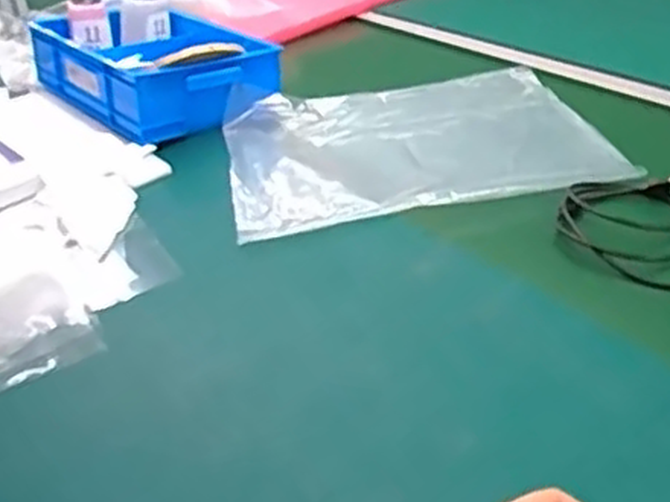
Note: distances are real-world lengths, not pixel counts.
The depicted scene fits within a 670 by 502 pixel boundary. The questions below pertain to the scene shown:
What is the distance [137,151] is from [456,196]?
408 millimetres

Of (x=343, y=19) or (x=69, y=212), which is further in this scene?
(x=343, y=19)

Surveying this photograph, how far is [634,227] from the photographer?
0.783 metres

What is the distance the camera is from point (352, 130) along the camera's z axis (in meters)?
1.101

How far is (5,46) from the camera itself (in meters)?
1.789

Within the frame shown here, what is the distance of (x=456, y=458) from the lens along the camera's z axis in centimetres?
58.5

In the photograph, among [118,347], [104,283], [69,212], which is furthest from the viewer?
[69,212]

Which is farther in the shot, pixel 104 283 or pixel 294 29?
pixel 294 29

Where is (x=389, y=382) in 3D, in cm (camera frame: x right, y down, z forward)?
(4.0, 9.2, 65.3)

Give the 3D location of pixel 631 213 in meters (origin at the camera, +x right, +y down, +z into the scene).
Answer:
(0.272, -0.034, 0.801)

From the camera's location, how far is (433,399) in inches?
24.80

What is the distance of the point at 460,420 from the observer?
609 millimetres

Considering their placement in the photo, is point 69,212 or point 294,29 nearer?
point 69,212

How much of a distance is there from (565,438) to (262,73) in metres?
0.711

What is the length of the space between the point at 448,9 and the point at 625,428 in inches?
46.87

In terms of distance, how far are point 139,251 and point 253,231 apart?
120 mm

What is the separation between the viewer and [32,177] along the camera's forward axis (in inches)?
40.72

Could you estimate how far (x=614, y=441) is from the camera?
0.568 metres

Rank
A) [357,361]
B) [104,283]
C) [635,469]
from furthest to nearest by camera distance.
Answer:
[104,283] > [357,361] > [635,469]

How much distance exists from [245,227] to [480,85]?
0.443 meters

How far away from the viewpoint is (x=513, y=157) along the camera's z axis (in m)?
0.949

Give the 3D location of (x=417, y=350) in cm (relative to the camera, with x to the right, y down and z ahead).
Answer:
(6.3, 7.2, 67.2)

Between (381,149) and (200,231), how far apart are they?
0.256 m
